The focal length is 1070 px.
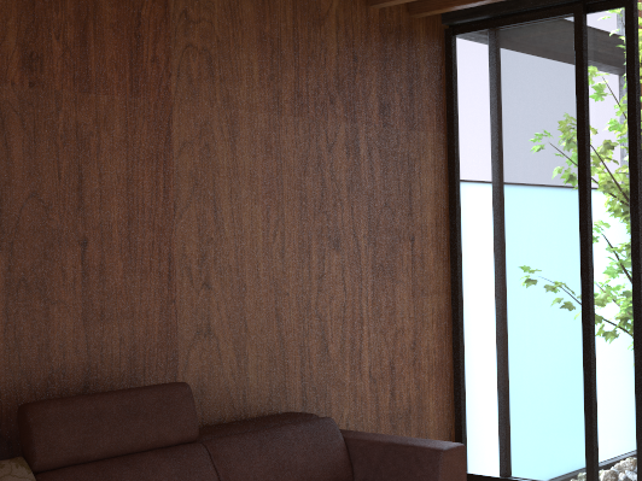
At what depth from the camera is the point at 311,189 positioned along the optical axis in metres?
4.51

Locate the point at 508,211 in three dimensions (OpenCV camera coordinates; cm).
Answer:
(88, -14, 497)

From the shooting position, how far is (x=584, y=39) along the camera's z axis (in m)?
4.67

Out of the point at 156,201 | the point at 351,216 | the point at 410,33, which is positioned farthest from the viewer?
the point at 410,33

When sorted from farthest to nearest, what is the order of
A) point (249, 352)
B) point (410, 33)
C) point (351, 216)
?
point (410, 33)
point (351, 216)
point (249, 352)

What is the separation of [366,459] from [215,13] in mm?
1800

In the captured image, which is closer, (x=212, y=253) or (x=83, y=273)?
(x=83, y=273)

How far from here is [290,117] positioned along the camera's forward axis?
4426 millimetres

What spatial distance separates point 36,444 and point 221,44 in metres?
1.69

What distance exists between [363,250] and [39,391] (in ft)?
5.45

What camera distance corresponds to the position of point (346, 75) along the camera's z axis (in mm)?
4681

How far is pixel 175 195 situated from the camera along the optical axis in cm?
399

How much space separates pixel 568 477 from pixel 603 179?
136 centimetres

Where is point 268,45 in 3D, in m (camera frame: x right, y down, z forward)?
(-0.21, -0.79, 4.35)

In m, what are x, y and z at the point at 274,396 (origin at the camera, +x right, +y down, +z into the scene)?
(-0.18, 0.62, 4.32)

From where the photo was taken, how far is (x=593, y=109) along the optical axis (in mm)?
4705

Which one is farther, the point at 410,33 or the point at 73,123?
the point at 410,33

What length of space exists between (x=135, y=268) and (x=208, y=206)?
405mm

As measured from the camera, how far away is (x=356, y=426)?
4666mm

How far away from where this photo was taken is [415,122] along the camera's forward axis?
198 inches

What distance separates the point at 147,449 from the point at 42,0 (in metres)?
1.52

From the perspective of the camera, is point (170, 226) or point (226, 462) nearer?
point (226, 462)

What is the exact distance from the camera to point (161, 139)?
13.0 ft
